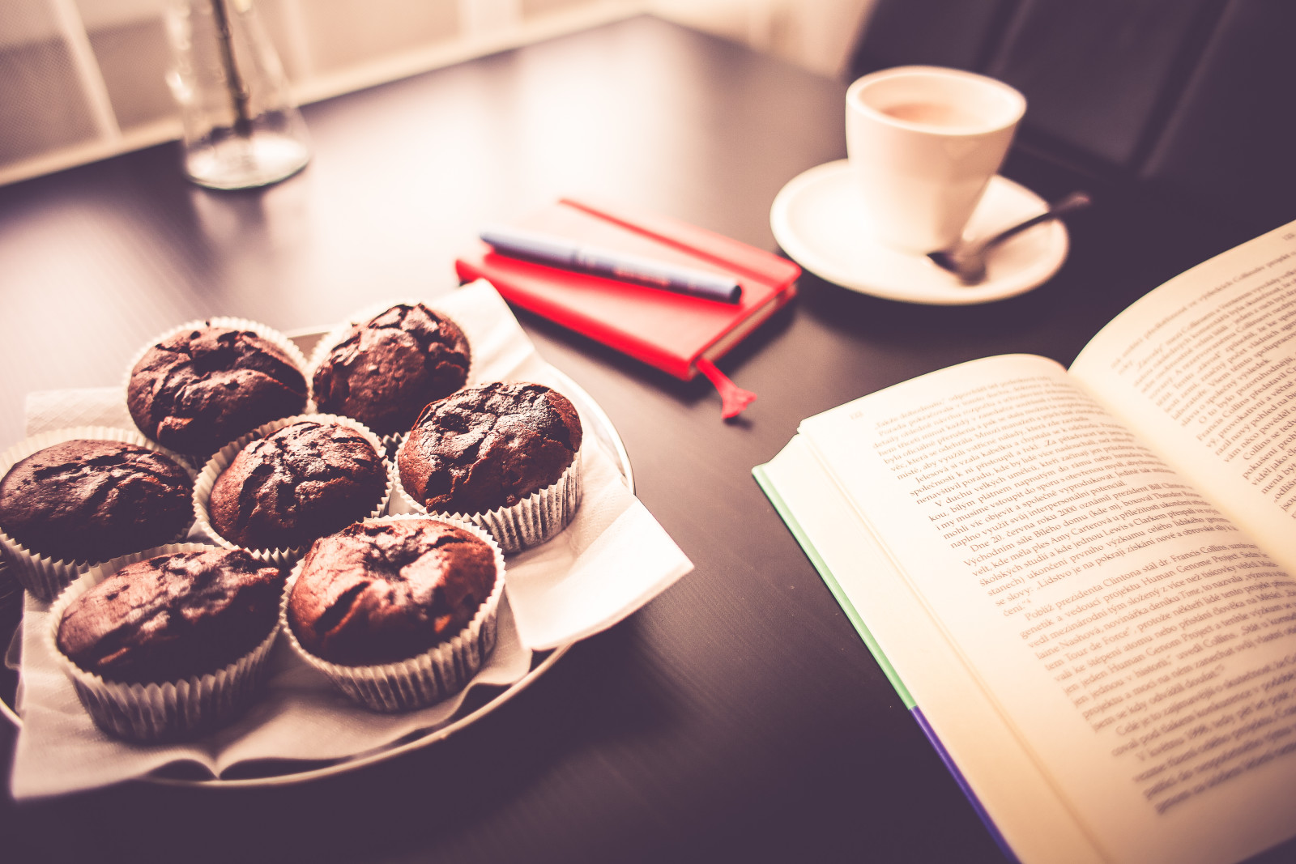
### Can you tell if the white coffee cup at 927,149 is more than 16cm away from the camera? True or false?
true

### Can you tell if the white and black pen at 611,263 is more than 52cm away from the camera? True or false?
false

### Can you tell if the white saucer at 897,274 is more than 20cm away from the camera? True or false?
true

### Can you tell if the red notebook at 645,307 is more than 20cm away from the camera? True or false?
true

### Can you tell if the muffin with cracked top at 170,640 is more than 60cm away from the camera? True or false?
false

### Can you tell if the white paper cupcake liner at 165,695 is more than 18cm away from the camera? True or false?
true

